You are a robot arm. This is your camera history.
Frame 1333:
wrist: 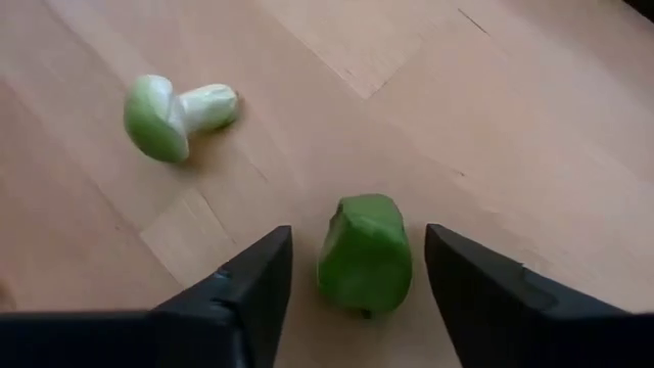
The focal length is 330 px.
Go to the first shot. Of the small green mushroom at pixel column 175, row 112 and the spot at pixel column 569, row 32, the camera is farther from the spot at pixel column 569, row 32.
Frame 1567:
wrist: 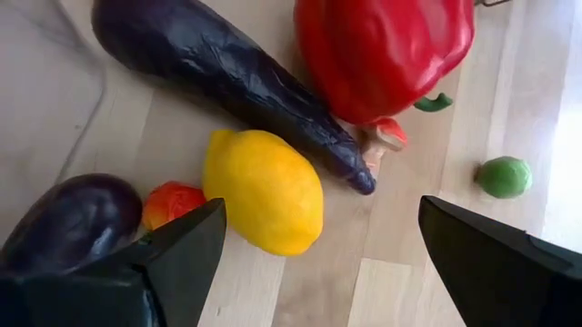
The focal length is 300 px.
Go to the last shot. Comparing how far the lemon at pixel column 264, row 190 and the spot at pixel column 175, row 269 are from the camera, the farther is the lemon at pixel column 264, row 190.
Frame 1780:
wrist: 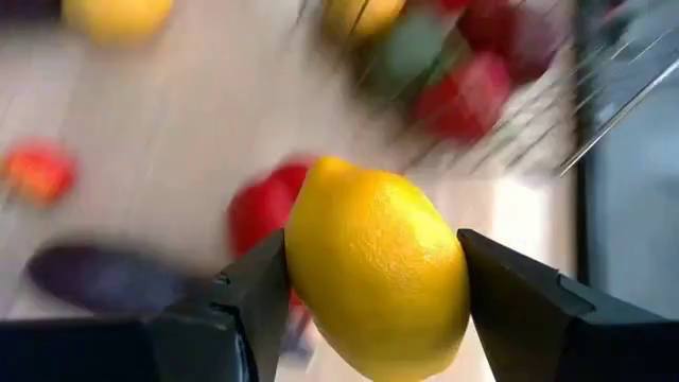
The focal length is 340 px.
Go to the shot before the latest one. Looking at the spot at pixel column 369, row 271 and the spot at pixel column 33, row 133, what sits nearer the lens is the spot at pixel column 33, row 133.
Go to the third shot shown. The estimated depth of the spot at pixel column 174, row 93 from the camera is 9 inches.
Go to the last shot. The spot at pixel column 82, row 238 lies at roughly 8 inches from the camera.
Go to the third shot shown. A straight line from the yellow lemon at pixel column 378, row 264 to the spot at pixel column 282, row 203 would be 4 inches long.
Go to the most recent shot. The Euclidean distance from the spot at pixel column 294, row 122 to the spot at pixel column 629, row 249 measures 16 inches.
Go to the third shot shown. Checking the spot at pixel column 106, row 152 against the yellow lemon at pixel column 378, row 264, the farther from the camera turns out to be the spot at pixel column 106, row 152.
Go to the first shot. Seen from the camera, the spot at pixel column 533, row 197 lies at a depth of 5 inches.
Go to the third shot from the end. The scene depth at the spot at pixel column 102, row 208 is 5 inches.
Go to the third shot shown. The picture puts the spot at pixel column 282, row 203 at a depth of 7 inches.
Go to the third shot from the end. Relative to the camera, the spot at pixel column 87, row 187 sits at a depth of 5 inches.
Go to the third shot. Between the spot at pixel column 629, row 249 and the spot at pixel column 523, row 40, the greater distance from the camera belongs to the spot at pixel column 629, row 249.
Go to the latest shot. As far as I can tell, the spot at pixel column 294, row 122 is 10 inches from the camera.
